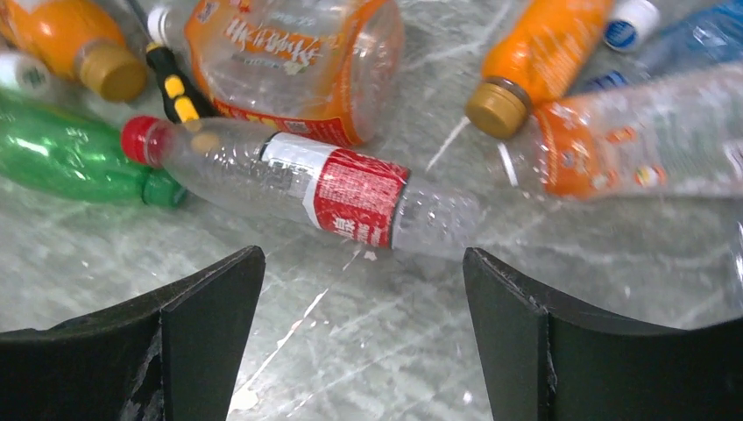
If you stood beside the camera facing the same way as the lens, which side is the green bottle at (63,158) on, left or right?
left

Suppose another picture is butted against this photo's right edge. Is the green bottle at (63,158) nearer that shared border than the opposite edge?
no

